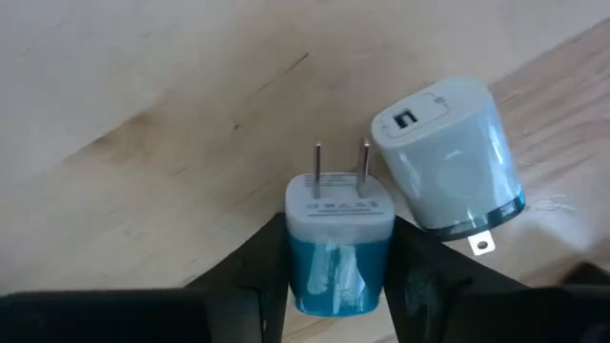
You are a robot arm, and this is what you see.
The span of the blue charger @ (339, 250) from edge to edge is 1.1 in.
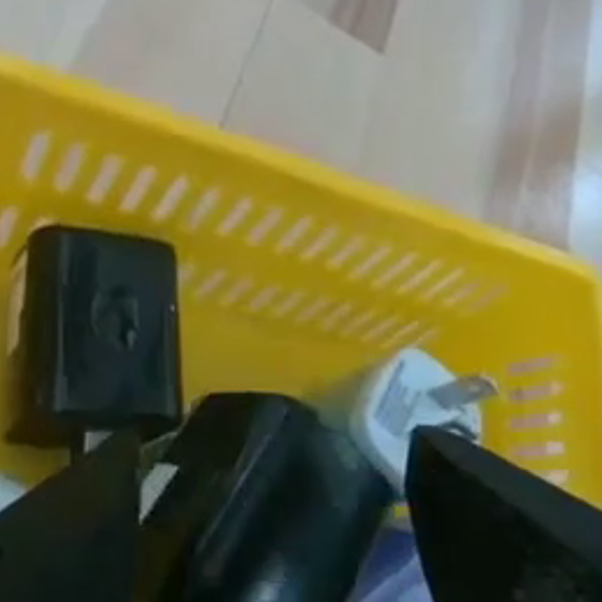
The span of the black block @ (103, 331) from edge to edge is 1.3 in.
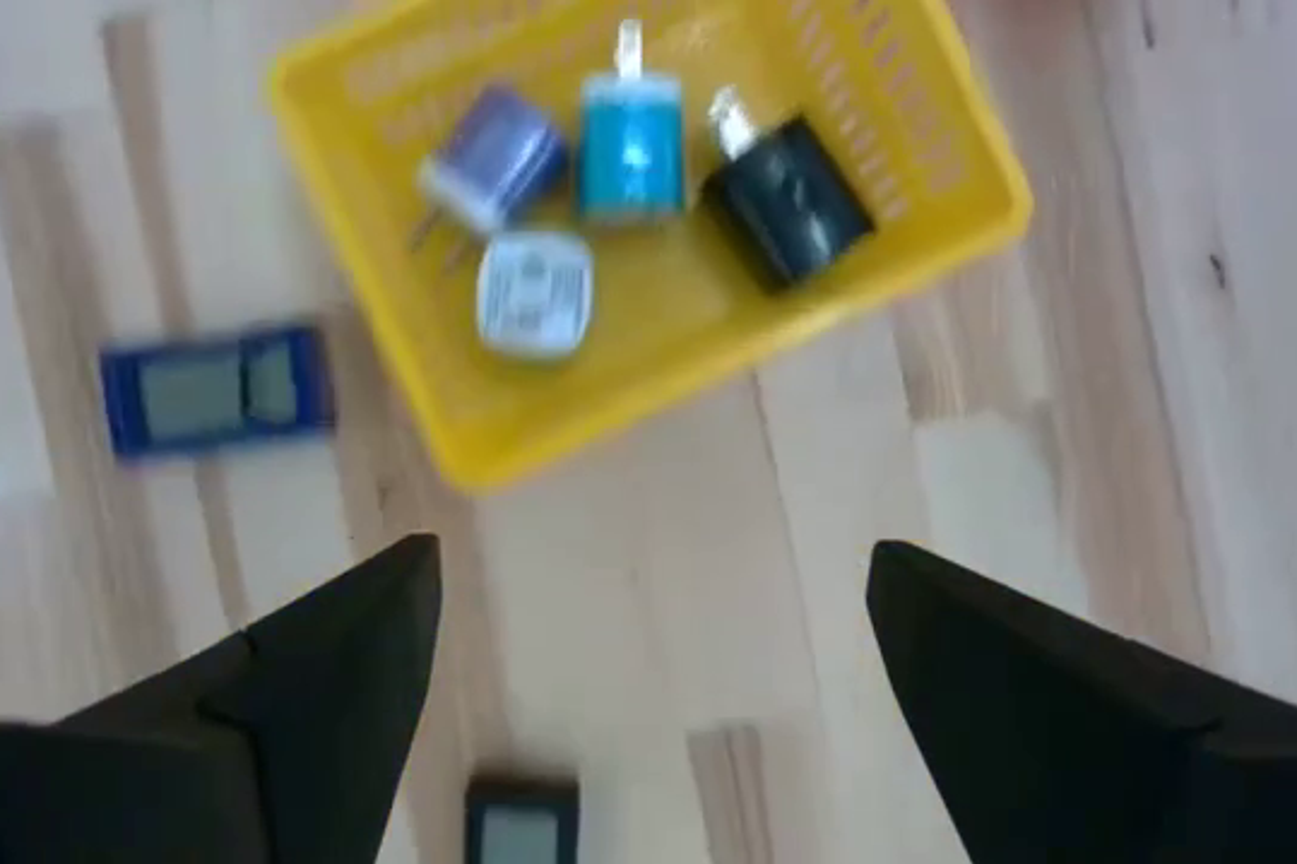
The span of the purple-blue block @ (496, 157) from edge to edge is 1.2 in.
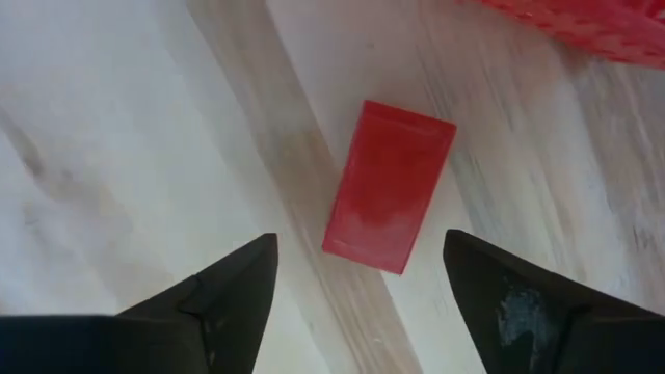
The span of the flat red rectangle @ (388, 186) from edge to edge is 1.3 in.
